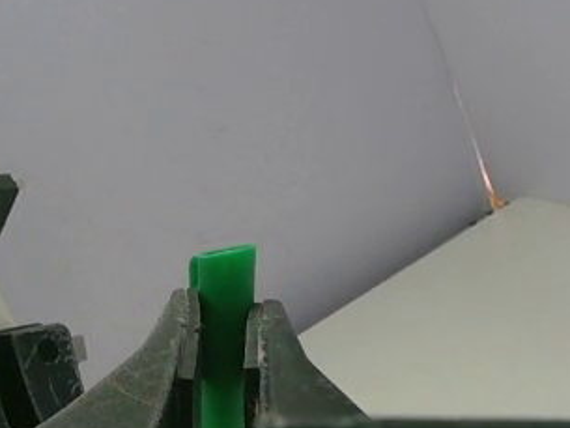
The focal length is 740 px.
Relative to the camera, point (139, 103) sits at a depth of 788mm.
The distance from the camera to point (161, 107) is 799mm.
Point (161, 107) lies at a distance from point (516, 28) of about 401mm.
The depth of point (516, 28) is 821mm.
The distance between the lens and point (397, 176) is 947mm.
